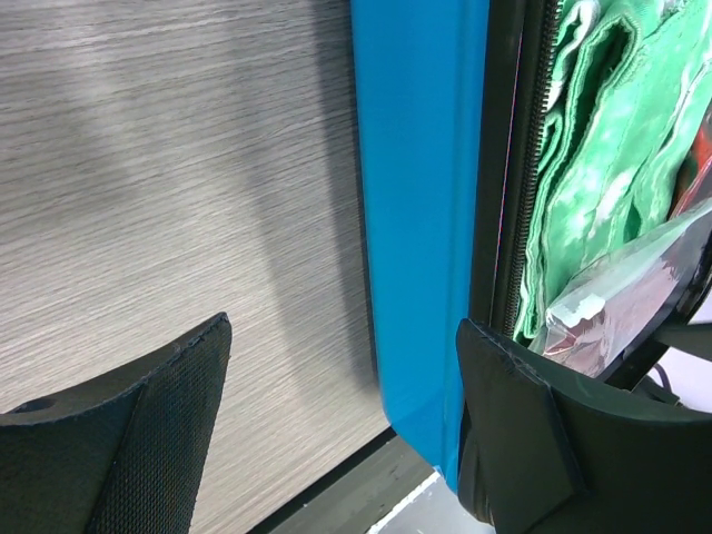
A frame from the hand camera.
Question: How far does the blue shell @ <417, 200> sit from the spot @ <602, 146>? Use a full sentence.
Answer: A straight line from the spot @ <602, 146> to the blue shell @ <417, 200> would be 85 mm long.

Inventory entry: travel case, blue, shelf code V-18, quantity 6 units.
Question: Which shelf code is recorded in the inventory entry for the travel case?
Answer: Shelf code V-18.

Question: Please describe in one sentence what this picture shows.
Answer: The picture shows two dark gripper fingers above a grey wood-grain surface, beside an open blue case with a black zip that holds green and white fabric and a clear plastic packet.

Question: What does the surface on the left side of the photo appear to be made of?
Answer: It appears to be made of wood or a wood-effect laminate.

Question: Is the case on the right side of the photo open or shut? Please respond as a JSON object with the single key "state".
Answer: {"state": "open"}

